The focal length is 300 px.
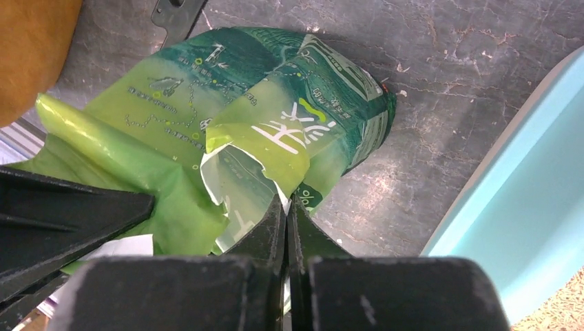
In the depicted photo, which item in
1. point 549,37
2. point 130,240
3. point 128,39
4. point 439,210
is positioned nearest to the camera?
point 130,240

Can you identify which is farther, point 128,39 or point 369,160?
point 128,39

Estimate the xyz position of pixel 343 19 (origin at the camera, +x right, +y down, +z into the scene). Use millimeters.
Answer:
(53, -147, 297)

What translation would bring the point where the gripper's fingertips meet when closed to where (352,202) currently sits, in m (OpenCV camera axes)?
(0.078, 0.027, 0.220)

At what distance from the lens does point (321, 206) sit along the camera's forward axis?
0.39m

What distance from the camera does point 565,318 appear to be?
0.32m

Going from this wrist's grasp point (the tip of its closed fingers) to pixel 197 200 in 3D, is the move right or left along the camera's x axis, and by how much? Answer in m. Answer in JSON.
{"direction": "left", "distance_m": 0.047}

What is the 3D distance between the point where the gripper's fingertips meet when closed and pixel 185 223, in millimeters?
54

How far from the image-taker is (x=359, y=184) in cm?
35.7

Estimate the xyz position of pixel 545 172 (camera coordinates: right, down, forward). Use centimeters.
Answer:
(15.7, 0.4, 18.1)

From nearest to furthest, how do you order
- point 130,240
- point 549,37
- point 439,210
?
point 130,240
point 549,37
point 439,210

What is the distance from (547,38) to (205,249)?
315mm

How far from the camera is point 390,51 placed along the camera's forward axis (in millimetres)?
293

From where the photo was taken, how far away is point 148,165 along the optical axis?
160 millimetres

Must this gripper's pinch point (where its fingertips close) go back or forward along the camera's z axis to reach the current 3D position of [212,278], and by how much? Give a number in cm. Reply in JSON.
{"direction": "back", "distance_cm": 11.7}

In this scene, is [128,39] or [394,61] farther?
[128,39]

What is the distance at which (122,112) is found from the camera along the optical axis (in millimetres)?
176

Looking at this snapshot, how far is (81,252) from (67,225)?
0.01 meters

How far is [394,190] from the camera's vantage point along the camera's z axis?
344 mm

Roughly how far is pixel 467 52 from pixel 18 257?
1.148 feet

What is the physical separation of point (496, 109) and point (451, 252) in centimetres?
14.4

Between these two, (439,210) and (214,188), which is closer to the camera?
(214,188)

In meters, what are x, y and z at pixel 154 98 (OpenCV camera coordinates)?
(-0.084, -0.042, 0.183)

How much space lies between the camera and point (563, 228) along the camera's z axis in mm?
156

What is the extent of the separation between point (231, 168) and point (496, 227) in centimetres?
18.6

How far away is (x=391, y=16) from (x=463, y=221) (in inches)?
7.75

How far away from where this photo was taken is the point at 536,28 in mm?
248
